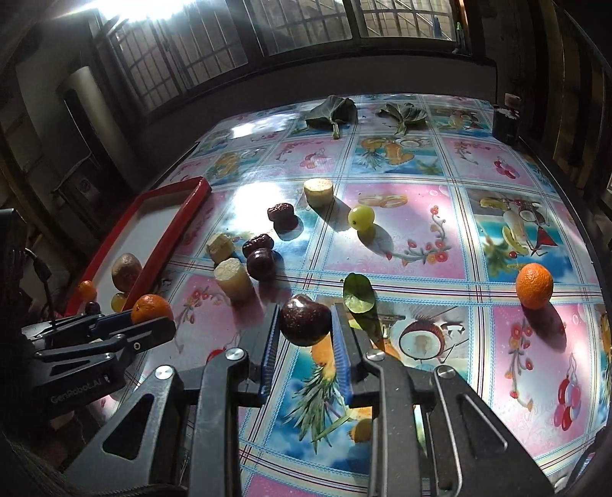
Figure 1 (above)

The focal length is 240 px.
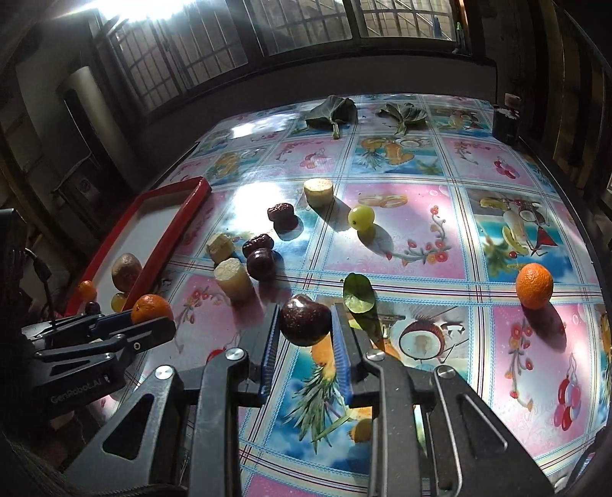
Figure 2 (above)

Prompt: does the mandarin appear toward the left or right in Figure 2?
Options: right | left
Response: left

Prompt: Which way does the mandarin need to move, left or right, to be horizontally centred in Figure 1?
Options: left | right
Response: right

